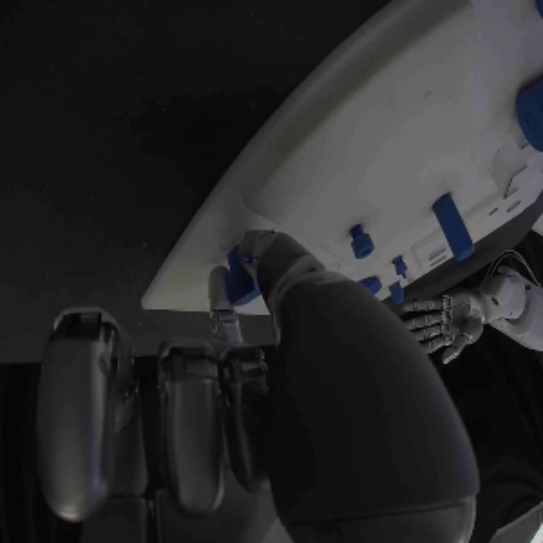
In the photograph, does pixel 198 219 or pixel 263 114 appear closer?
pixel 263 114

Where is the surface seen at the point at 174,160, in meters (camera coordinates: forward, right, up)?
(0.097, -0.041, 0.039)

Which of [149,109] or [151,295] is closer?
[149,109]

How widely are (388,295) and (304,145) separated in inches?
15.14

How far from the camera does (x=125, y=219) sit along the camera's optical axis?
10.9 cm

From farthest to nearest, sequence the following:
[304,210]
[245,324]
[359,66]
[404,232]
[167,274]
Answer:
[245,324]
[404,232]
[167,274]
[304,210]
[359,66]

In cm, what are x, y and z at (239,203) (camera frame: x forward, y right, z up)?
(12.2, -1.6, 2.8)

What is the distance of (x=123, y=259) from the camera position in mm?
129

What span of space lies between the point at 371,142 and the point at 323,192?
0.029 m

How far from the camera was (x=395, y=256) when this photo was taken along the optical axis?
0.833 feet

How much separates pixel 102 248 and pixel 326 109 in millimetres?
122

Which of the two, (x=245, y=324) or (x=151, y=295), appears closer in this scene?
(x=151, y=295)

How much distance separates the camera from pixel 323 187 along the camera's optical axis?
10.8cm

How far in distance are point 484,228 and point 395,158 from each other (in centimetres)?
28.8

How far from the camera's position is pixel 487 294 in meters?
0.376

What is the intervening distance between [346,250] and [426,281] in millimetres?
376

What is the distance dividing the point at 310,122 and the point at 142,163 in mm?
69

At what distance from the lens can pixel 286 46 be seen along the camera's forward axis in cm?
7.5

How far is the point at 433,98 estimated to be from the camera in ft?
0.260

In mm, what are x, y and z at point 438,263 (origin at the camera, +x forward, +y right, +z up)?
(312, 250, 17)

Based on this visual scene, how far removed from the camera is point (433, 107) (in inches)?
3.27

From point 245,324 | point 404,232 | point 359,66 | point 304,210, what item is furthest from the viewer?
point 245,324

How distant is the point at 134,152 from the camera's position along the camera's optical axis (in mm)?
86
